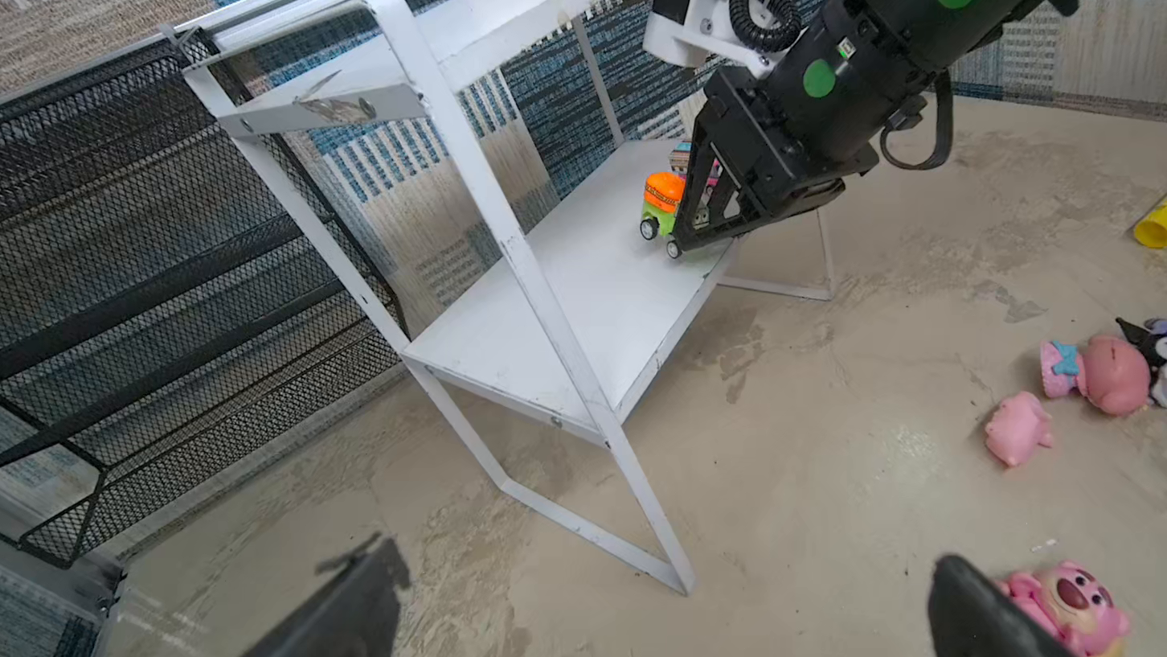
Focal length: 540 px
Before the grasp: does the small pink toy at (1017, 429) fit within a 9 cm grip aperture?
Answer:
yes
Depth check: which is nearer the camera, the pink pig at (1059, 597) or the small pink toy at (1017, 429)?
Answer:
the pink pig
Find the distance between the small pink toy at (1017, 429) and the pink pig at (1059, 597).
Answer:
roughly 10.2 cm
